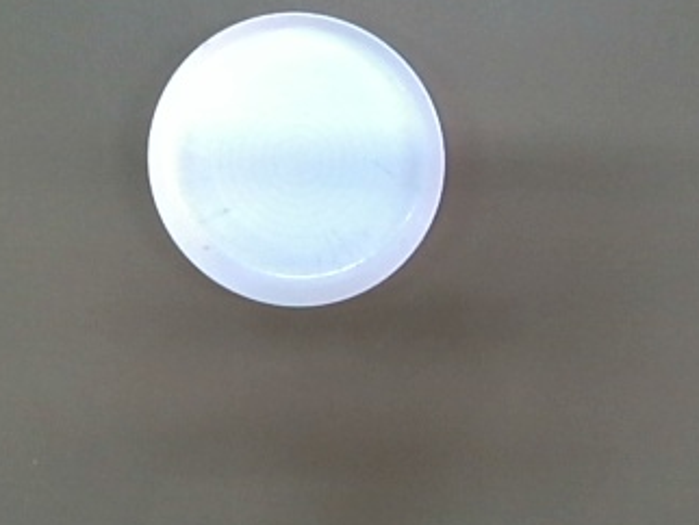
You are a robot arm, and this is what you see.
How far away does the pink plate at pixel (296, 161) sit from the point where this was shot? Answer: It's 540 mm away.
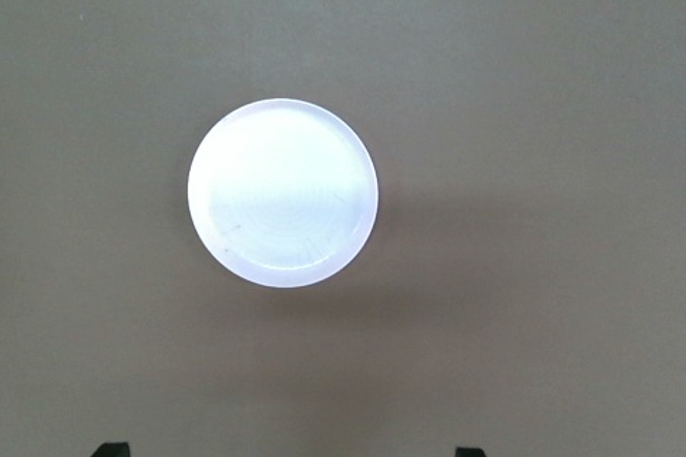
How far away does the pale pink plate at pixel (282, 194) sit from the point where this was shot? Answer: It's 552 mm away.
